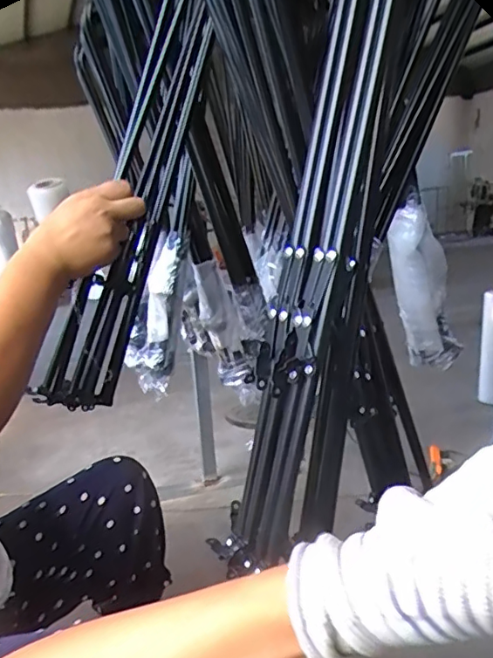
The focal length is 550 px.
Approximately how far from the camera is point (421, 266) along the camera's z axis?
909 mm

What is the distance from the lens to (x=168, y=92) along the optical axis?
615mm

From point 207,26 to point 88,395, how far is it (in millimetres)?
441

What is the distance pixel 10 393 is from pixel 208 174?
1.573ft

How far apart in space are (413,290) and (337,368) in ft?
1.825

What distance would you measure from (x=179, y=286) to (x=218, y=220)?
17.7 cm

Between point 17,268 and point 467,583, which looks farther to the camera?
point 17,268

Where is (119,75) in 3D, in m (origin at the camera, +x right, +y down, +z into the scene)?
(-0.293, -0.573, 1.289)

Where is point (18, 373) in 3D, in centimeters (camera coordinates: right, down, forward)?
(-20.9, 4.1, 48.5)

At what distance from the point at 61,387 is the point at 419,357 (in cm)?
63.0

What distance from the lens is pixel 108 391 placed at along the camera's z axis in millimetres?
658

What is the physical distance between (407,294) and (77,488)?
2.152 ft

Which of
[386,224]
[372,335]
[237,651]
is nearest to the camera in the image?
[237,651]

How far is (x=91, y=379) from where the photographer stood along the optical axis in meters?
0.656

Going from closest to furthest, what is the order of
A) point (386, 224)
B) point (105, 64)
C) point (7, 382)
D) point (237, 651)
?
point (237, 651)
point (7, 382)
point (386, 224)
point (105, 64)

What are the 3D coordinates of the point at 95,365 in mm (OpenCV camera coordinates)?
(-184, 44, 651)

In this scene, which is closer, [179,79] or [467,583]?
[467,583]

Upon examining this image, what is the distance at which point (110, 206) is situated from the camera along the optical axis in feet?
1.871

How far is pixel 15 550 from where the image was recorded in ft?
2.703

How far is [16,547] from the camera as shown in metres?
0.827

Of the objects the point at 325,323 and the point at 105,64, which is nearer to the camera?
the point at 325,323

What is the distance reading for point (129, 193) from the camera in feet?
1.964

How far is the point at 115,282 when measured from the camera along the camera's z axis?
629mm
